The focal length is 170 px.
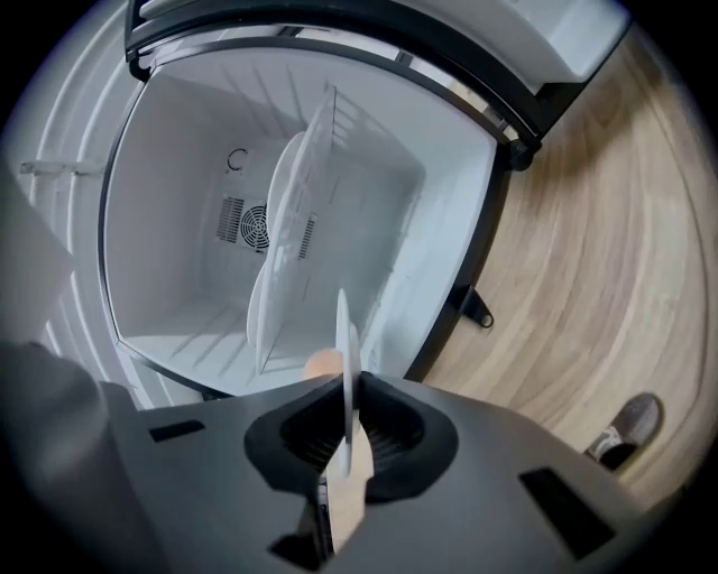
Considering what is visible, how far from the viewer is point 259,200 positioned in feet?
0.912

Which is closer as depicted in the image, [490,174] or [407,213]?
[490,174]

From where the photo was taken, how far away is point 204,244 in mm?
283

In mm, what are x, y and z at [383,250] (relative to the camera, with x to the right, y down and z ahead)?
(50, -81, 337)

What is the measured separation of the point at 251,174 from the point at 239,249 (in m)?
0.152

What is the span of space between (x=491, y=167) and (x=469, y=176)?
0.026 meters

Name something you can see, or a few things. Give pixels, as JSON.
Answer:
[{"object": "shelf", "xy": [293, 224]}, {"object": "plate", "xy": [346, 355]}, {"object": "shoe", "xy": [628, 428]}, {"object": "egg", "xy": [322, 361]}]

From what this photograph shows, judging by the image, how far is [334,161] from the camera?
271 millimetres

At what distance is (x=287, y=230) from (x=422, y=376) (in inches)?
10.21

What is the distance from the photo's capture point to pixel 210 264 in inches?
11.72

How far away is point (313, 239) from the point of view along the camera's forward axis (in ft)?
1.054

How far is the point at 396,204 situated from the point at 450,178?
0.148 m

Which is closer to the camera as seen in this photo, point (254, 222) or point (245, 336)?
point (245, 336)

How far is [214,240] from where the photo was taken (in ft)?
0.936

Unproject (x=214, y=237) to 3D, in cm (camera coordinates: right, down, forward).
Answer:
(-29.9, -11.1, 28.3)

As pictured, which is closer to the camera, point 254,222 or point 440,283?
point 440,283

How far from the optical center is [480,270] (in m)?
0.174

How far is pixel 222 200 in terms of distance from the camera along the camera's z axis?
26.3cm
